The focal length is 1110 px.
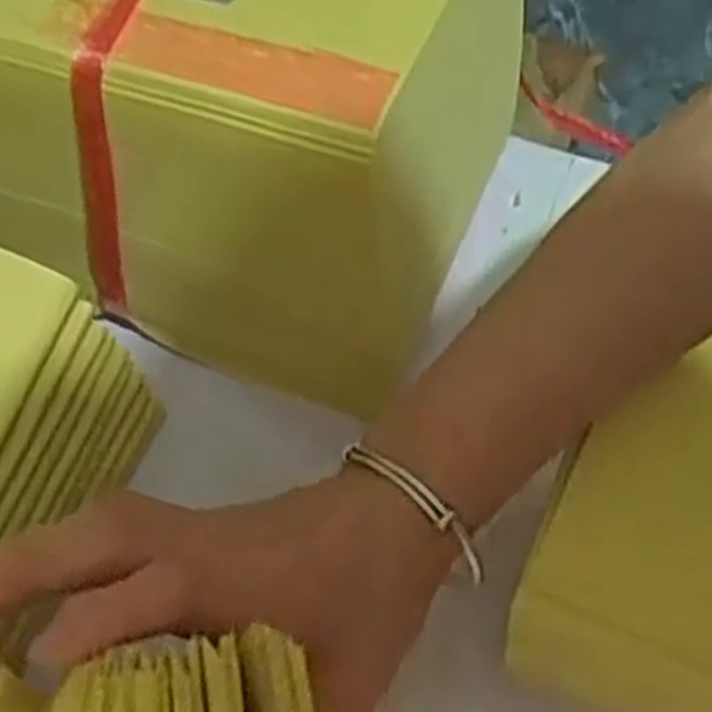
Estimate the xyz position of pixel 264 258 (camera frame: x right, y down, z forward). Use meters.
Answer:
(-0.034, -0.036, 0.407)

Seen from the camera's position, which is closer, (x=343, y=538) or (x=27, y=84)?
(x=343, y=538)

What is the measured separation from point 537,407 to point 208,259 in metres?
0.14

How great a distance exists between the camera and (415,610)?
0.34 metres

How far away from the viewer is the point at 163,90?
0.36m

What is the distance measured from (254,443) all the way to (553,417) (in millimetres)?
170

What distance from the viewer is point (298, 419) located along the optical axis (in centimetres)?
49.1

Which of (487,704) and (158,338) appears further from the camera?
(158,338)

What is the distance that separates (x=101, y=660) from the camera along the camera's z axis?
0.27 m

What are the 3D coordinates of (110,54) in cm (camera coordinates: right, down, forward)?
(-8.2, -10.0, 36.1)

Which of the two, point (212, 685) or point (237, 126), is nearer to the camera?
point (212, 685)

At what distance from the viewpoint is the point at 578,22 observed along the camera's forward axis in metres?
1.94

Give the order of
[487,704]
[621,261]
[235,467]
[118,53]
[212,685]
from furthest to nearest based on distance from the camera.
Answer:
[235,467] → [487,704] → [118,53] → [621,261] → [212,685]

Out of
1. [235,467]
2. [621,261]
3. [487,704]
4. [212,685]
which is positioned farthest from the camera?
[235,467]

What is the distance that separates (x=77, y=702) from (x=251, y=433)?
232 millimetres

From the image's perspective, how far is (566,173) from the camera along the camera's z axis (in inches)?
21.82

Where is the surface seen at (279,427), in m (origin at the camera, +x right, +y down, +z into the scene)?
(-0.034, 0.031, 0.493)

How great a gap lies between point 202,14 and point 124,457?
0.614ft

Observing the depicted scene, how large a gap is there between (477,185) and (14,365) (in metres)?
0.30

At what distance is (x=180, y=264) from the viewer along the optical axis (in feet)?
1.43

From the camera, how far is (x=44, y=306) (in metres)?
0.40

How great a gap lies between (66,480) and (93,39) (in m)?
0.17

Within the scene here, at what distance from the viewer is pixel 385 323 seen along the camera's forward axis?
0.42 metres
